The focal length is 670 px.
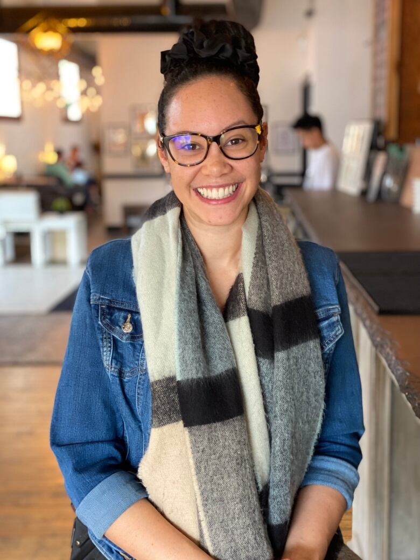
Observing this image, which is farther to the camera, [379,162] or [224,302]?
[379,162]

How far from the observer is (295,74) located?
10.7 metres

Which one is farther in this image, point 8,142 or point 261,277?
point 8,142

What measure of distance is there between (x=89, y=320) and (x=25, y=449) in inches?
93.1

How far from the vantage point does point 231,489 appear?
1.14m

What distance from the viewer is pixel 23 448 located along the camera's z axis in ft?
11.0

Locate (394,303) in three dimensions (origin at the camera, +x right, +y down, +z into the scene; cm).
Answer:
(47, 6, 169)

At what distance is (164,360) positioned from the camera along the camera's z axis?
3.80ft

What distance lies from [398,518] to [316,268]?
114 centimetres

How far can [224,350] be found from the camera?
1.18 metres

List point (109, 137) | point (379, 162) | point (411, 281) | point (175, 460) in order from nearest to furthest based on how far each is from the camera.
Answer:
1. point (175, 460)
2. point (411, 281)
3. point (379, 162)
4. point (109, 137)

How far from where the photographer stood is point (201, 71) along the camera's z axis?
46.8 inches

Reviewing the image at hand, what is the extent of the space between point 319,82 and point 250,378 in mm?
7789

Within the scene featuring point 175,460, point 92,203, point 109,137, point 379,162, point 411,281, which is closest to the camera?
point 175,460

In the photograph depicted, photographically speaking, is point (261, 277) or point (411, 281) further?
point (411, 281)

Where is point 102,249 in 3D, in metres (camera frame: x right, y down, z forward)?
(-0.21, -0.06, 1.28)

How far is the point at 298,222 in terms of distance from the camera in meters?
4.27

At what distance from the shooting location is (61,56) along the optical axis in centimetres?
1192

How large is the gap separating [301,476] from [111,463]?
0.35m

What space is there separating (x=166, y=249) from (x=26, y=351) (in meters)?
3.93

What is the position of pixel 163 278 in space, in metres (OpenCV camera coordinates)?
(-0.08, 0.00, 1.22)

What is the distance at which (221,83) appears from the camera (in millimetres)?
1187

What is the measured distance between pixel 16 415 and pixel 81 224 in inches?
213
